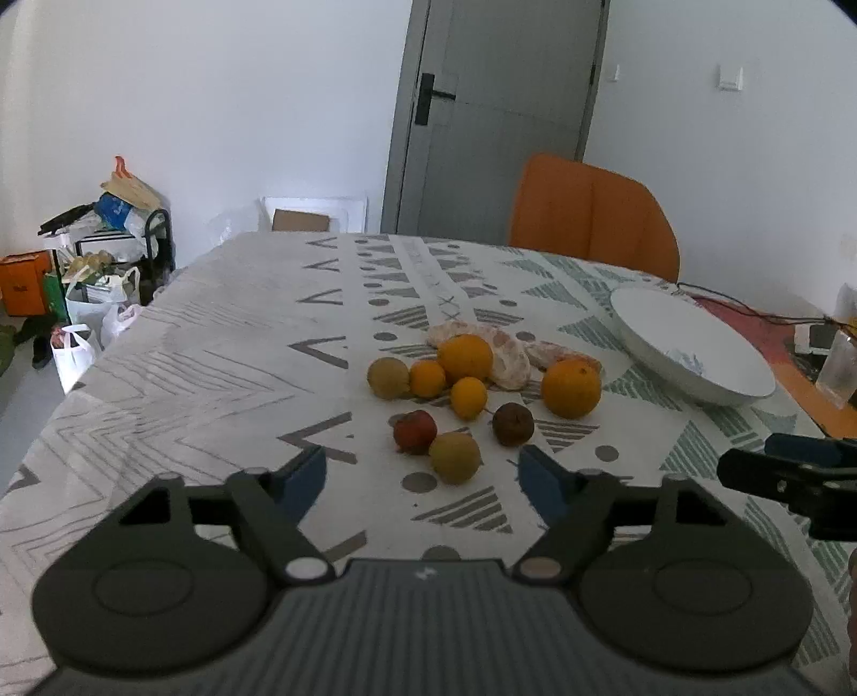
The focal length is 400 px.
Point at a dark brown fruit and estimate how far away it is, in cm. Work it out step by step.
Position in the image: (513, 424)
Edges: (494, 431), (532, 417)
Size in pixels = sqrt((532 - 494)^2 + (431 - 417)^2) = 40 px
Physical size ≈ 2.5 cm
Distance = focal length * physical size / size in pixels = 400 * 2.5 / 40 = 25.0 cm
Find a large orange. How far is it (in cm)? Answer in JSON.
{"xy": [569, 383], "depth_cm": 25.6}
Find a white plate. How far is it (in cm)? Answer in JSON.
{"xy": [670, 334], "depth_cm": 39.8}
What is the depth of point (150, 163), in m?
1.346
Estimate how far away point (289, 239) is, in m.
0.504
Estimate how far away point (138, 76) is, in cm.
109.5
